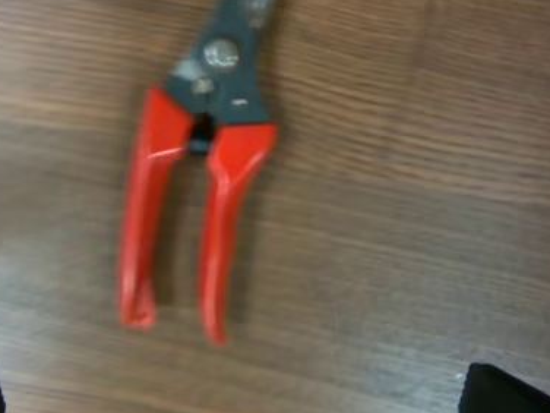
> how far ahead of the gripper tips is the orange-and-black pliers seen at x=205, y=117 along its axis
~107 mm
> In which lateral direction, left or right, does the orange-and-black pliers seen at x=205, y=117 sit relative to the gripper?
left
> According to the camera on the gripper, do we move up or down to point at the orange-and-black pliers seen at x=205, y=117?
up
